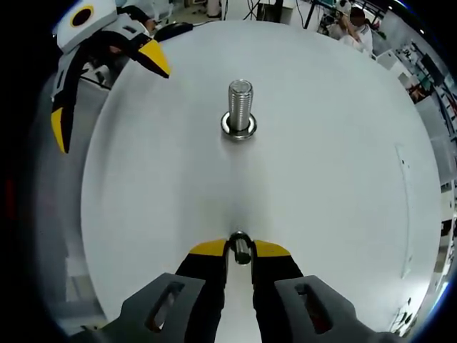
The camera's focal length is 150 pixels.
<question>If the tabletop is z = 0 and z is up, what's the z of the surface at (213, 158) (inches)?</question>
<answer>Its height is 0.0 in.</answer>
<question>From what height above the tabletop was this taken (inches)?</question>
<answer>It's 5.7 in up.</answer>
